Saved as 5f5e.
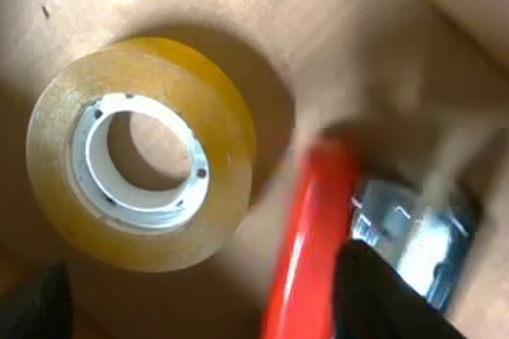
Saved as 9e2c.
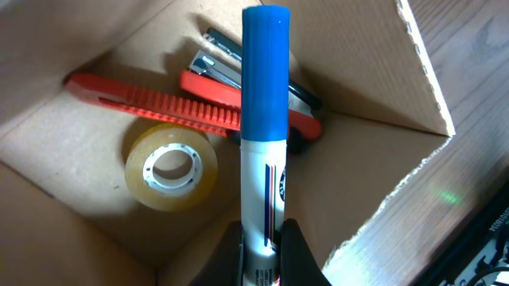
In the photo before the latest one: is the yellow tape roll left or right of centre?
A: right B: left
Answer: B
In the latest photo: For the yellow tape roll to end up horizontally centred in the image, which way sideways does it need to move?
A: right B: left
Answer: A
